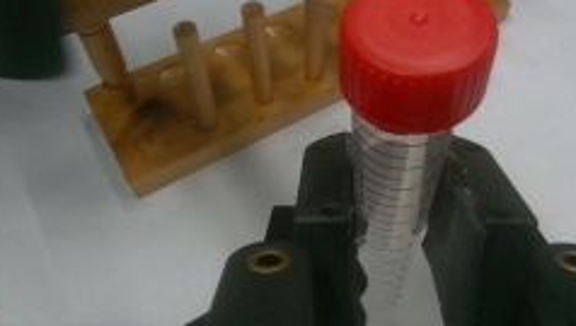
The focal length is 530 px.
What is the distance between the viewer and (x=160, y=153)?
25.3 cm

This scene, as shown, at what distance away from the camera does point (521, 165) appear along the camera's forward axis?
0.827ft

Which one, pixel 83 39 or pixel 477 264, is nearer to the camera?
pixel 477 264

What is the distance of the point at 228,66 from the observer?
283 mm

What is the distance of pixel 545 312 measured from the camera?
0.063 metres

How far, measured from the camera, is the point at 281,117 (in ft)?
0.873

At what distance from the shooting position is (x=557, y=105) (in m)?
0.273

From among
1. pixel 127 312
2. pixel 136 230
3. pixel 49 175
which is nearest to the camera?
pixel 127 312

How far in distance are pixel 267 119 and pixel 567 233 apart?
0.494 ft

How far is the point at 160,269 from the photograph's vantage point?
23.4 centimetres

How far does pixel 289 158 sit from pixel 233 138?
29mm

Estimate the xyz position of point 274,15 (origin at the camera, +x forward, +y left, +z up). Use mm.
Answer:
(305, 7, 85)

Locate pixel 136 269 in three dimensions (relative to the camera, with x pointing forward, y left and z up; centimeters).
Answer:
(23.4, 6.4, -4.6)

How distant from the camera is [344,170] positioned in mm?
87

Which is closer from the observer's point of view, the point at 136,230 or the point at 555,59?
the point at 136,230

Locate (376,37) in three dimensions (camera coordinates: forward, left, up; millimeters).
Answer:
(53, -9, 13)

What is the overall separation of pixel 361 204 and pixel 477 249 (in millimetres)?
21

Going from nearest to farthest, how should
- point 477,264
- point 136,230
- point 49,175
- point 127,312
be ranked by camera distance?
point 477,264, point 127,312, point 136,230, point 49,175

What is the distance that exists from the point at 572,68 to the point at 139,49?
0.832ft

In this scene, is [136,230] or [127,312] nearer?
[127,312]

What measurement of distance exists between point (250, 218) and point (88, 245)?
0.236ft

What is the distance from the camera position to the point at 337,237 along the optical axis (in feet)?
0.243

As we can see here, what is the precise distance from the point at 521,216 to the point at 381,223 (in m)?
0.024
